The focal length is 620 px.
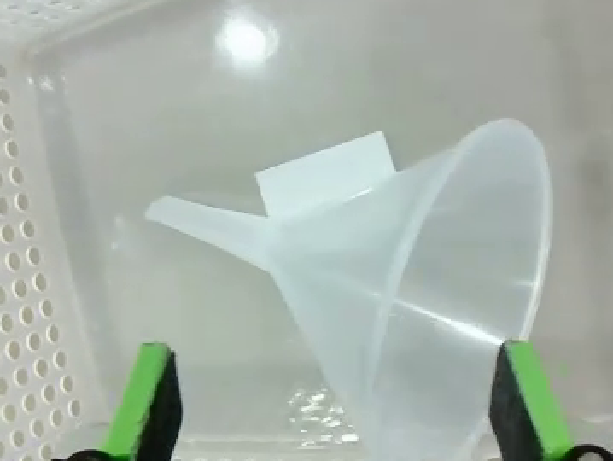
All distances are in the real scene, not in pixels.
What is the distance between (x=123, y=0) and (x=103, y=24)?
0.02 metres

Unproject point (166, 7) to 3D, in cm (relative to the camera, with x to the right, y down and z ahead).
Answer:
(-5.6, -8.8, 23.2)

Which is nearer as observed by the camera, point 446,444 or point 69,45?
point 446,444

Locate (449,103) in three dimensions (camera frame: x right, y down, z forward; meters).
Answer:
(0.048, -0.042, 0.201)

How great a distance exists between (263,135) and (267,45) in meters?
0.03

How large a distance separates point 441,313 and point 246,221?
81mm

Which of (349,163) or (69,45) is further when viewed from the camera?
(69,45)

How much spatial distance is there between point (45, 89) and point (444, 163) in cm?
18.2

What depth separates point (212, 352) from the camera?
0.830 feet

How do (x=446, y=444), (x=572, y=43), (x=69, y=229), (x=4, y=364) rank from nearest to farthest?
(x=572, y=43), (x=446, y=444), (x=4, y=364), (x=69, y=229)

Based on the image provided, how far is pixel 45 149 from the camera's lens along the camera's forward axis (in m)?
0.27

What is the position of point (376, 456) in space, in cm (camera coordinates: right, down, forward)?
(2.5, 8.3, 21.6)

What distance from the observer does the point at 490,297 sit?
0.20 metres

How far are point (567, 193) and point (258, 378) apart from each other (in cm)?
13.9

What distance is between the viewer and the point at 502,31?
190mm

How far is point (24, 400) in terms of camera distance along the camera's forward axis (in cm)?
24.2

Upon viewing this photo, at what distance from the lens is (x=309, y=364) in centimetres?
23.7

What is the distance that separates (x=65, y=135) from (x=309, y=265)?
12.7cm

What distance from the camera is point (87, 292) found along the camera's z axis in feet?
0.89

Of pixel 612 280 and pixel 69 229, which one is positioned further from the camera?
pixel 69 229

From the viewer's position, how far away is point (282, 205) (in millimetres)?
230

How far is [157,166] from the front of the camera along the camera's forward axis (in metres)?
0.25

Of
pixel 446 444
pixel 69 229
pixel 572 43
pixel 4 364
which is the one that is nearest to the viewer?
pixel 572 43
